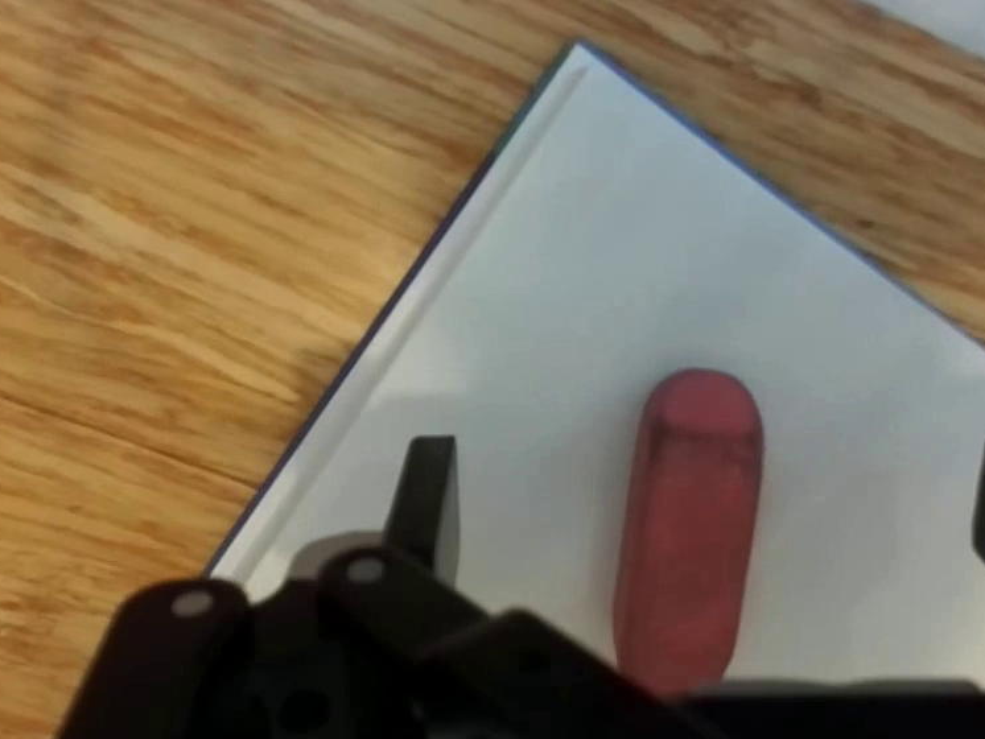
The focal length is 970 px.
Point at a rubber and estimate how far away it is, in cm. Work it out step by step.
Position in the image: (692, 532)
Endpoints: (624, 523), (752, 542)
Size in the image = √((752 - 624)² + (542 - 523)²) = 129 px
Physical size ≈ 2.2 cm
Depth = focal length · physical size / size in the image = 970 · 2.2 / 129 = 16.5 cm
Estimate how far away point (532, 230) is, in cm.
19.0
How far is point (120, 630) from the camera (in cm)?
10.3
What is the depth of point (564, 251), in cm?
19.0
